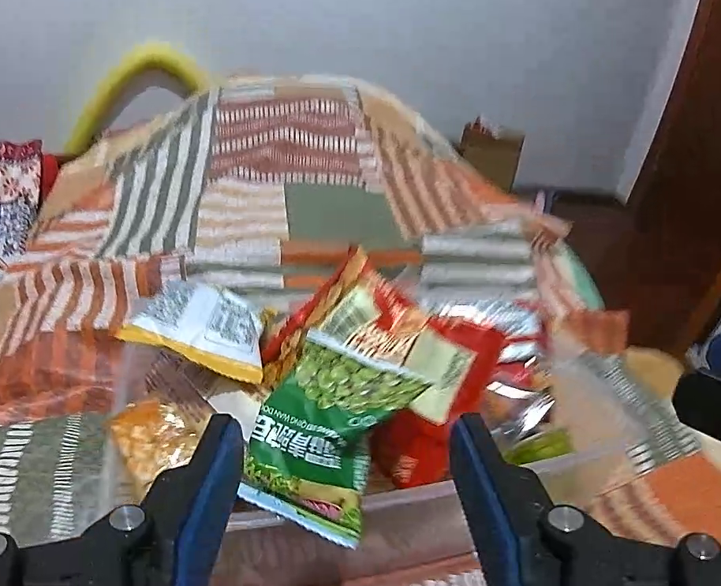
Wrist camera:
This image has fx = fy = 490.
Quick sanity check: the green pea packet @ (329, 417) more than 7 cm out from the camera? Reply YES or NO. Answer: YES.
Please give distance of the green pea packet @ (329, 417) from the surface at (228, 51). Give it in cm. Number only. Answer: 142.8
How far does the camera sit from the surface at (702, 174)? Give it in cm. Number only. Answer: 167.8
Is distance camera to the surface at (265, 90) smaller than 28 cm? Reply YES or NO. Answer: NO.
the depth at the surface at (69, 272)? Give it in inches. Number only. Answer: 14.5
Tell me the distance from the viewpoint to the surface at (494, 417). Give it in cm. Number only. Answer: 21.6
